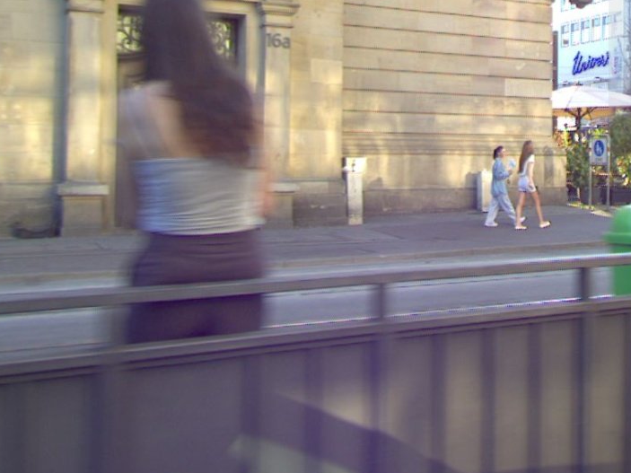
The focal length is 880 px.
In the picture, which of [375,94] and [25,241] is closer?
[25,241]

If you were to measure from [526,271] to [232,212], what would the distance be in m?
8.87

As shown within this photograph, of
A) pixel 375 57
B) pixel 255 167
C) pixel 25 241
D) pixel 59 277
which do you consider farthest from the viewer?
pixel 375 57

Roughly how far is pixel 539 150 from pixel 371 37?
5.10 m

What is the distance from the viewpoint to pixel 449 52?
2058cm

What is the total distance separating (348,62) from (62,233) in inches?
284

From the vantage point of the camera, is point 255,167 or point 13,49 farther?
point 13,49

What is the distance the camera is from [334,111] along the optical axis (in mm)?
18103

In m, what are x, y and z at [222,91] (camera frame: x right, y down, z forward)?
(-0.23, -0.35, 2.27)

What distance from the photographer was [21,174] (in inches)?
639

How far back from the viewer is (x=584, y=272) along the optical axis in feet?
35.2

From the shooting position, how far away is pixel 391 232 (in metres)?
15.8

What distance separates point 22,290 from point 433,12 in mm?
12916

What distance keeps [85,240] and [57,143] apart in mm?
2849

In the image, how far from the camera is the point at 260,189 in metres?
2.44

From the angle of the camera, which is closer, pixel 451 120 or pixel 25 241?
pixel 25 241

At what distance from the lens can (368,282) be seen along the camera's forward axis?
10266mm

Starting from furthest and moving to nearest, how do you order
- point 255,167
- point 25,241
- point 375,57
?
point 375,57
point 25,241
point 255,167

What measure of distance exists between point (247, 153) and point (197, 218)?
0.21 metres

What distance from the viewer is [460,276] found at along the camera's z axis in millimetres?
10478

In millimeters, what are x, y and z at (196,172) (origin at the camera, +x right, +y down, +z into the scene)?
(-282, -154, 2247)

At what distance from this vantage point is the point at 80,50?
52.0 feet

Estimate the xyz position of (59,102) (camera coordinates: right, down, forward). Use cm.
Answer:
(-437, -229, 1631)
